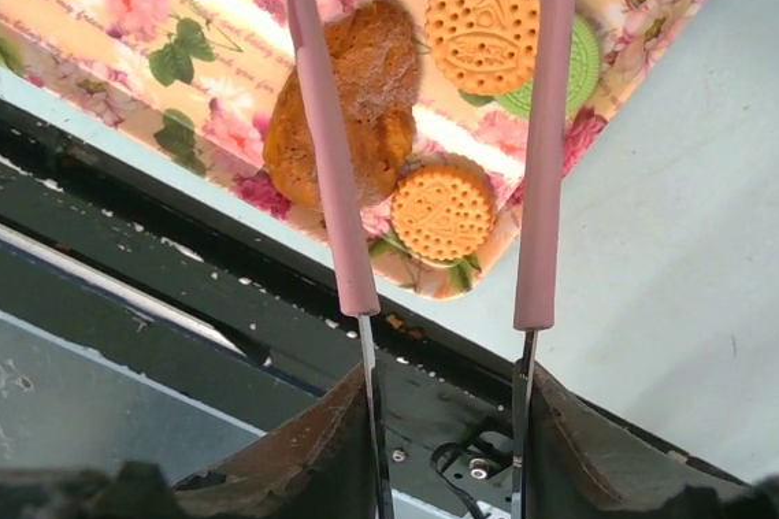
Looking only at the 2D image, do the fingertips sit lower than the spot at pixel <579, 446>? no
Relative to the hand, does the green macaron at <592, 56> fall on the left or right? right
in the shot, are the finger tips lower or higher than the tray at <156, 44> lower
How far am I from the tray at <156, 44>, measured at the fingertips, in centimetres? 20.8 cm
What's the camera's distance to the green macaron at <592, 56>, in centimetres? 22.3 cm
